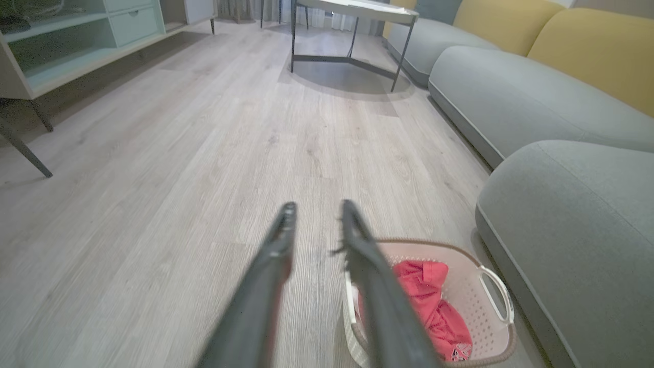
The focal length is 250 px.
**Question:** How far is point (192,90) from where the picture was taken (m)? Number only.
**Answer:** 1.36

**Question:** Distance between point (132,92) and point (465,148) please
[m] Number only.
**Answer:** 1.72

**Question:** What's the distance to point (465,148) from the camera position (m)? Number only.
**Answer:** 1.22

